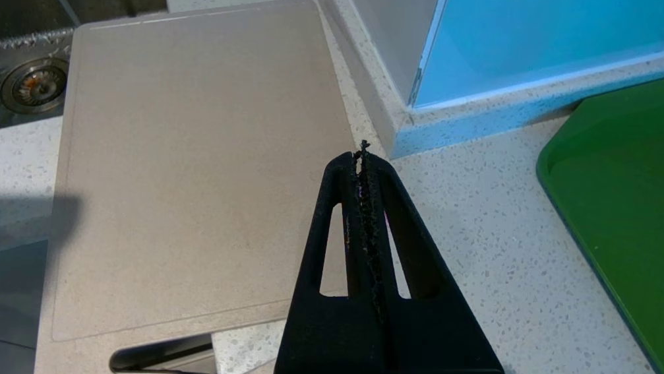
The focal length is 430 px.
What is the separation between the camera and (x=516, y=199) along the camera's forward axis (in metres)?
0.36

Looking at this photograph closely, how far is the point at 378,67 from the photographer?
1.178 feet

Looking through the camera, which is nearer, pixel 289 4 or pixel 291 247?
pixel 291 247

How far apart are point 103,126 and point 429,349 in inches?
14.72

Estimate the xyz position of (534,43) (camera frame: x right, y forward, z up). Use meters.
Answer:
(0.146, 0.309, 0.104)

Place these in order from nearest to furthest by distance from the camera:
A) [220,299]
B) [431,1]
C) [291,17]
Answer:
1. [431,1]
2. [220,299]
3. [291,17]

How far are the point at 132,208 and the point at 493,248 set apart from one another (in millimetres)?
287

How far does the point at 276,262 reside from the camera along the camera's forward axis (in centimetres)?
32.0

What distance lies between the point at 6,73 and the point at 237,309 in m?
0.66

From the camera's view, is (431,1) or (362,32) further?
(362,32)

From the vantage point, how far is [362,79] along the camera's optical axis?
380 millimetres

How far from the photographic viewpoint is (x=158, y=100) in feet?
1.26

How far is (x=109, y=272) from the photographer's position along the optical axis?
0.31m

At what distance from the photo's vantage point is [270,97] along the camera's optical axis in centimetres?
39.0

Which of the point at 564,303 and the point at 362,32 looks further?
the point at 362,32

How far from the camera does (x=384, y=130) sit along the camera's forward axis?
0.36 meters

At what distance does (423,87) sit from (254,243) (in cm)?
17.3

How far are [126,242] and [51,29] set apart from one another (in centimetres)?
59.2

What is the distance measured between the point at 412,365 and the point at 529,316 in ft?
0.91

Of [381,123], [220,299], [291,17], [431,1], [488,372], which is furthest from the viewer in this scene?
[291,17]

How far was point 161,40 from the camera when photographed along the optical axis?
0.42 m

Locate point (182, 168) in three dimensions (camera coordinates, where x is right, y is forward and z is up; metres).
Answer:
(-0.125, 0.351, 0.016)

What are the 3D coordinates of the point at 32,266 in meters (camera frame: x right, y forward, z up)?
(-0.290, 0.400, -0.077)
